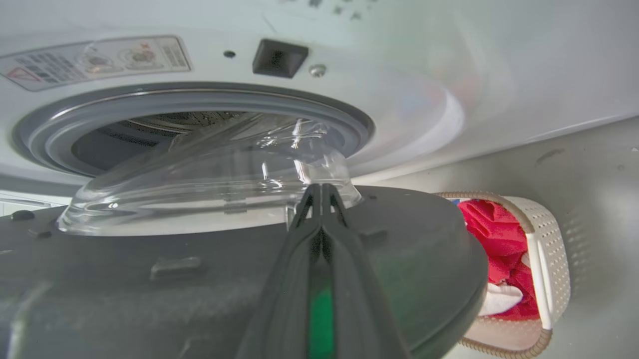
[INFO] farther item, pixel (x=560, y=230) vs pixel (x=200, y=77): pixel (x=560, y=230)
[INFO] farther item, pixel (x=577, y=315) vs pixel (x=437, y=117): pixel (x=577, y=315)
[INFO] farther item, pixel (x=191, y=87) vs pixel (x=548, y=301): pixel (x=548, y=301)
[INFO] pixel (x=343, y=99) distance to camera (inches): 7
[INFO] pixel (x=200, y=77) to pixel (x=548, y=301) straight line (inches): 18
